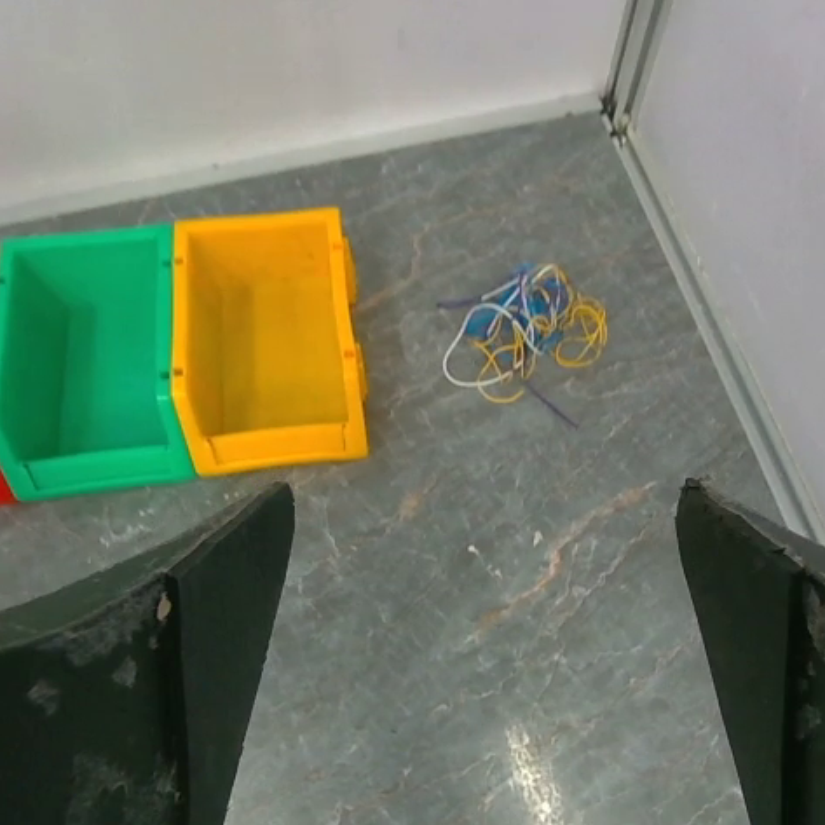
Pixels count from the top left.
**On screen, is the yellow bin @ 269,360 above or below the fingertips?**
above

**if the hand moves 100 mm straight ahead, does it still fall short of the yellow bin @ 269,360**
yes

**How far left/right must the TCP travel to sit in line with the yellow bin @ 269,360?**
left by 6.7 in

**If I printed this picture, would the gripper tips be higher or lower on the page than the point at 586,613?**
higher

